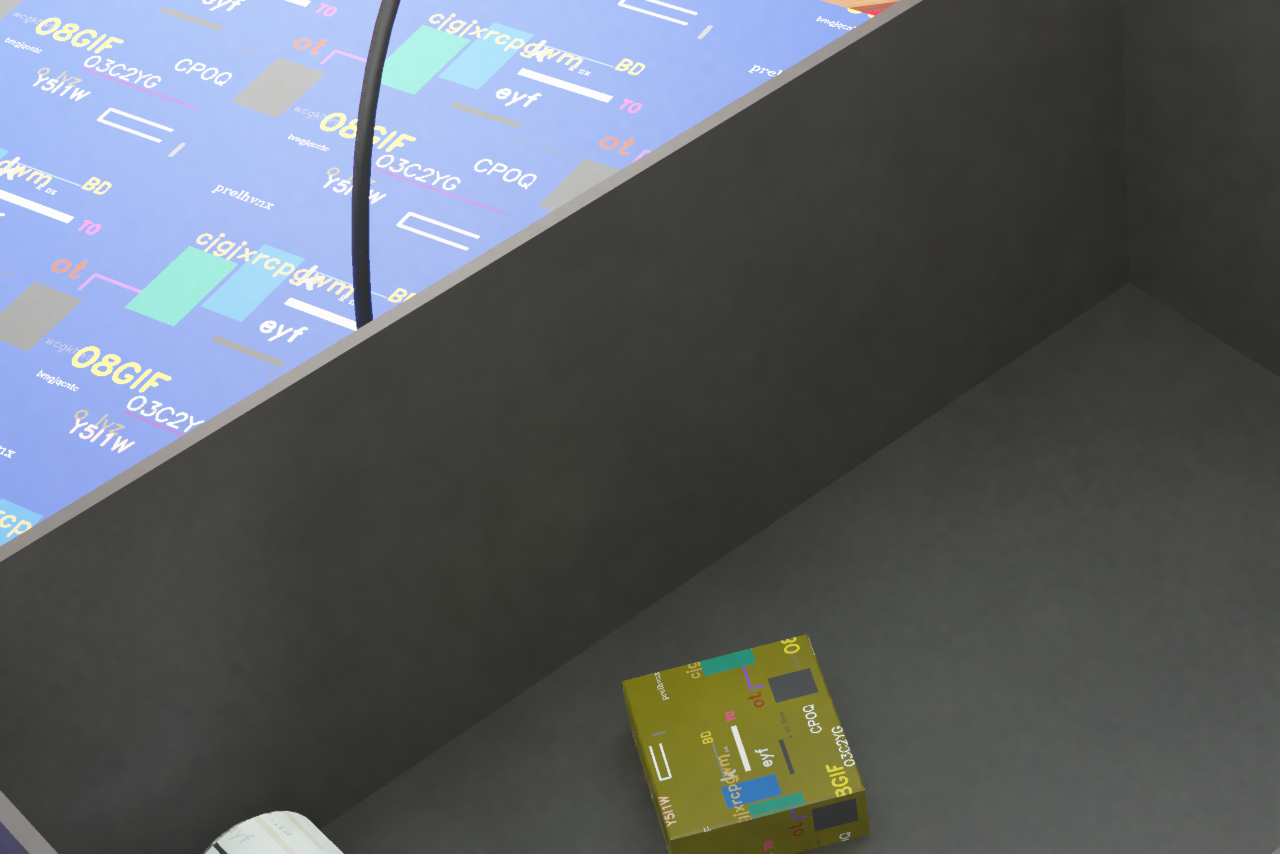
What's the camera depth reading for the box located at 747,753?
around 127 centimetres
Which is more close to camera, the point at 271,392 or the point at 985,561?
the point at 271,392
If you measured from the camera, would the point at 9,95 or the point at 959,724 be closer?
the point at 959,724
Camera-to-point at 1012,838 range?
around 126 centimetres
